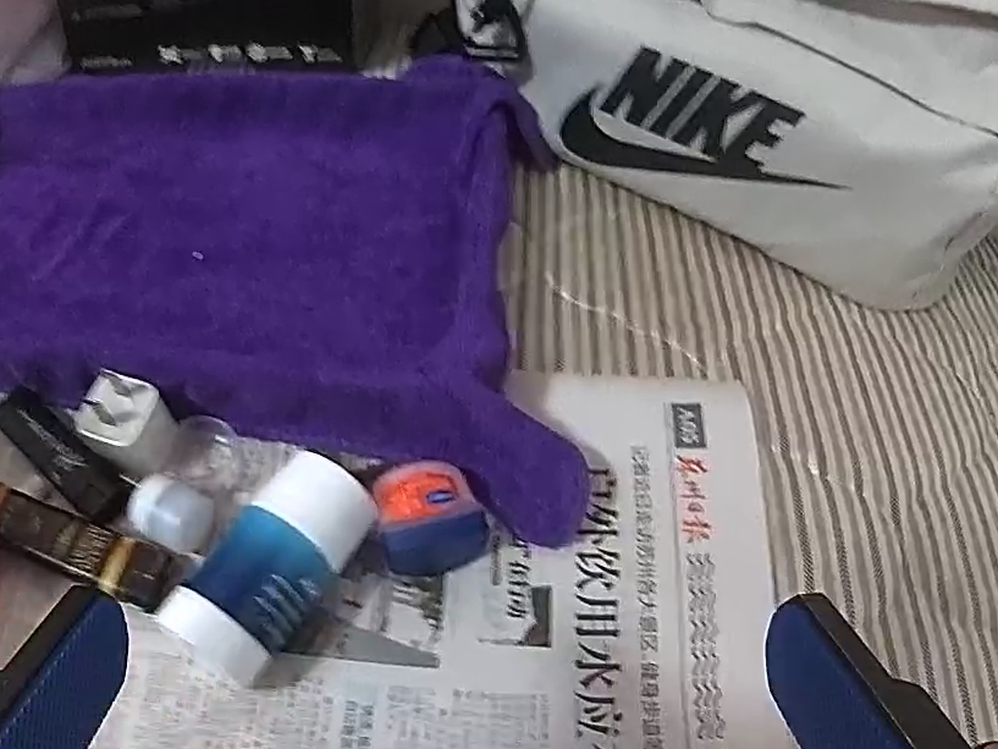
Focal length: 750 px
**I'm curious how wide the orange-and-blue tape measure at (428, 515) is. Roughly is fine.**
4cm

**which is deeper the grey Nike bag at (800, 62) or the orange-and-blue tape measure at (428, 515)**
The grey Nike bag

